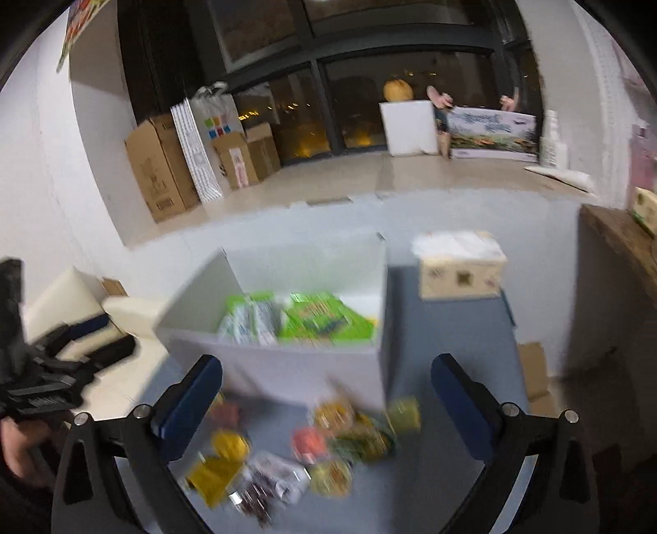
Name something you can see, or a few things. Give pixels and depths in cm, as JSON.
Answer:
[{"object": "tissue box", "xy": [459, 270], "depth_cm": 32.3}]

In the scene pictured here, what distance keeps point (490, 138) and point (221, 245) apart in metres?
0.81

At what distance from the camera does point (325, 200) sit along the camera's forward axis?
480 mm

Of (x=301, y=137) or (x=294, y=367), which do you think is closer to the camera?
(x=294, y=367)

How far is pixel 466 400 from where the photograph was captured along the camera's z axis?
0.07 meters

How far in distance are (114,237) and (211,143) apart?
520 mm

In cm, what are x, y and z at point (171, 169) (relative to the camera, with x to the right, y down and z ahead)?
(-52.9, -40.1, 69.9)

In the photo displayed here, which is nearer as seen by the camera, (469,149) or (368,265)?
(368,265)

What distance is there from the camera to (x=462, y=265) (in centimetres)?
31.6

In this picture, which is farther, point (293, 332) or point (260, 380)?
point (293, 332)

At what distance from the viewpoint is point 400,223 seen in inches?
18.16

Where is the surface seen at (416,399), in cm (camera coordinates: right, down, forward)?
(10.5, 13.0, 25.2)

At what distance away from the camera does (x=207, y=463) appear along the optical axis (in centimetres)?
20.5

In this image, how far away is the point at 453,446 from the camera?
0.635 ft

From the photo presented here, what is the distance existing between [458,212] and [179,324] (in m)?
0.51

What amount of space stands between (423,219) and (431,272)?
15.5 cm

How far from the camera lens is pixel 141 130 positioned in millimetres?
600

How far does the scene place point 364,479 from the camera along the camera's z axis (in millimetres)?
193
